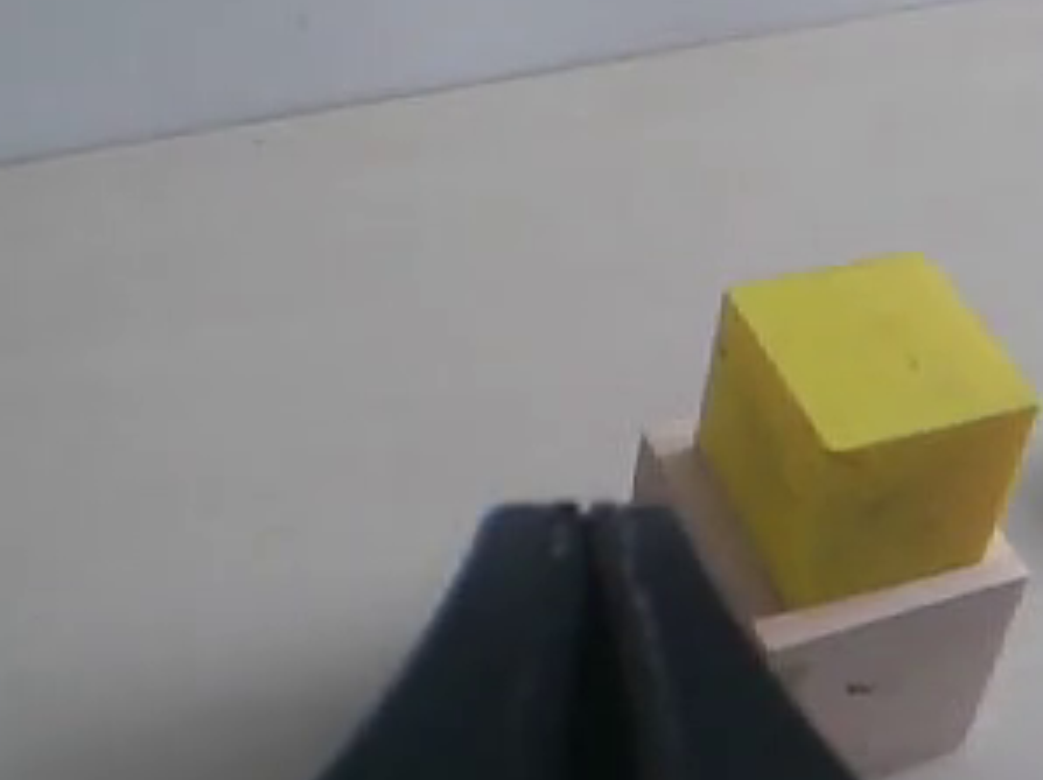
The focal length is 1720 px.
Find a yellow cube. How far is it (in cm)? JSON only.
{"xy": [862, 428], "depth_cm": 41.3}
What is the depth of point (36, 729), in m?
0.49
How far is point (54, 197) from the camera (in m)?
0.67
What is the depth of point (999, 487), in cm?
44.1
